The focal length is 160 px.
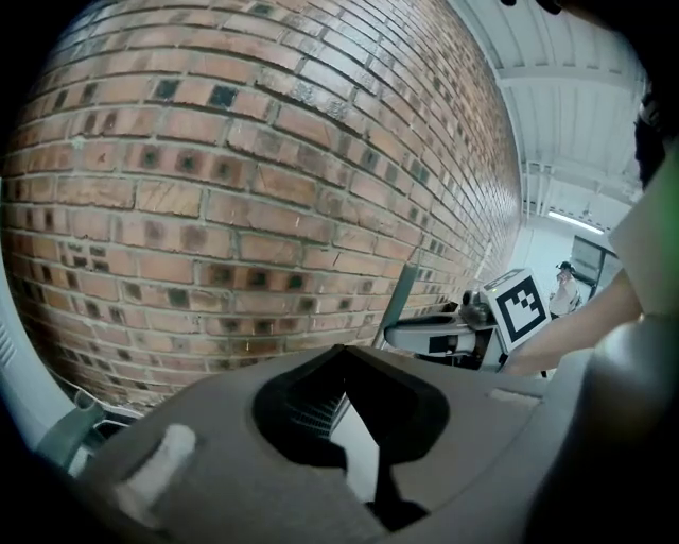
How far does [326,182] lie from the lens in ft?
0.937

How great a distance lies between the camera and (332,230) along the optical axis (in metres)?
0.330

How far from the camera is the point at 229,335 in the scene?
0.295 m

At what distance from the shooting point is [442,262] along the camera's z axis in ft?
2.126

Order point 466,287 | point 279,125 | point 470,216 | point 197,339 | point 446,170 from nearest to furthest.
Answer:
point 279,125, point 197,339, point 446,170, point 470,216, point 466,287

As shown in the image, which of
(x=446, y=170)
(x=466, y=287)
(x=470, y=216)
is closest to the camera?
(x=446, y=170)

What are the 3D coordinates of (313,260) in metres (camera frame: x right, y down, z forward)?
(-0.059, -0.017, 0.335)

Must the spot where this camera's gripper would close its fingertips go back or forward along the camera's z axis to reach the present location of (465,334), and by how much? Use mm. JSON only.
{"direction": "forward", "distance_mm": 34}

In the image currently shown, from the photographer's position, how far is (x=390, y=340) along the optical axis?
7.40 inches

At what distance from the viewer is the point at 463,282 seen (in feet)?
3.005

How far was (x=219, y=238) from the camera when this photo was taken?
229 mm

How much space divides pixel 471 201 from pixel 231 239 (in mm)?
938

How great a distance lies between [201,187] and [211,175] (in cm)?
2.5

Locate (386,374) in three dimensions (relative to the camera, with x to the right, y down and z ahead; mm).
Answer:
(21, 50, 67)

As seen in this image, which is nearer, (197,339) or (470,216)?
(197,339)

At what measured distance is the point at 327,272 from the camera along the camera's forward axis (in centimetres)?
36.3

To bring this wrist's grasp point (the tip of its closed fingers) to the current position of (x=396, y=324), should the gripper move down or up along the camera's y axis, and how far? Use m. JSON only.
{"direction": "down", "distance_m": 0.023}

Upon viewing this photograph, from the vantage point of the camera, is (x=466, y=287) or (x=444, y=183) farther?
(x=466, y=287)

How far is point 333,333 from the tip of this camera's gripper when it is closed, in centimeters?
37.0

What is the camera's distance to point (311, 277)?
34.8cm

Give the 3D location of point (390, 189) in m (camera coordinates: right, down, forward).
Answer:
(0.122, -0.196, 0.366)

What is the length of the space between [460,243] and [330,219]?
72.0 cm

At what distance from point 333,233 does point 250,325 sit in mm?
271

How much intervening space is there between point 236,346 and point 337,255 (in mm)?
320

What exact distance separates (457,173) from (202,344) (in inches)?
37.47

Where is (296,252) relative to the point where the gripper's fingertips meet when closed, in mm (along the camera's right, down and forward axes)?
(-96, -86, 199)

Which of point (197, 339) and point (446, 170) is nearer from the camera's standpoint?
point (197, 339)
